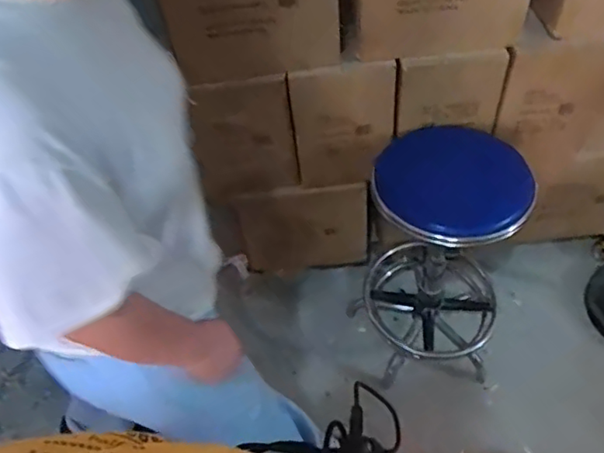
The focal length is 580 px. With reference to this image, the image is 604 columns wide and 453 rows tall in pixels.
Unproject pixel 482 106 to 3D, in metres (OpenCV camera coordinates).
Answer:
(0.388, -0.258, 1.253)

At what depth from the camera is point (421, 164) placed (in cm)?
122.1

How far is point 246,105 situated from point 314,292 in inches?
25.19

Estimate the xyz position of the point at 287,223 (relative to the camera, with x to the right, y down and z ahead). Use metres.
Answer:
(-0.036, -0.009, 1.454)

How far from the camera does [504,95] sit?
1.229 m

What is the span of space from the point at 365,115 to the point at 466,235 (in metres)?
0.351

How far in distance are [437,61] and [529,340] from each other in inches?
29.51

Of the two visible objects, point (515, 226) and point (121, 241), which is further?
point (515, 226)

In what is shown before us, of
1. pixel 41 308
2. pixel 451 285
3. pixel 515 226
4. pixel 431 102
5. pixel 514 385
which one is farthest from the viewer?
pixel 451 285

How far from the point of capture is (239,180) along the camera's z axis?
132.2 centimetres

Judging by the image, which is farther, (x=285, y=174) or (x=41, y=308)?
(x=285, y=174)

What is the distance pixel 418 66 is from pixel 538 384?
0.832 meters

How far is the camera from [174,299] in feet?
2.489

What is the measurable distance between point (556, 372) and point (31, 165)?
1.345 meters

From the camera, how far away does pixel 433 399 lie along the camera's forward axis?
4.860ft

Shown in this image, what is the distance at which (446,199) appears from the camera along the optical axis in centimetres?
119.2

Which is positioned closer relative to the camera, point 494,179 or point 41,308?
point 41,308

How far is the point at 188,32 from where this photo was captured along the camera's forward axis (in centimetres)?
117.7

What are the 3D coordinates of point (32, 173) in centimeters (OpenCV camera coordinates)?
(-22.8, -4.5, 49.3)

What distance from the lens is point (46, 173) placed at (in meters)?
0.496

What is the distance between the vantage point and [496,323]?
1.483 meters

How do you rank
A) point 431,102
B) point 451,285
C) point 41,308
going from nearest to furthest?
point 41,308, point 431,102, point 451,285

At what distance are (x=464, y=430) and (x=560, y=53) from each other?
90.7 cm
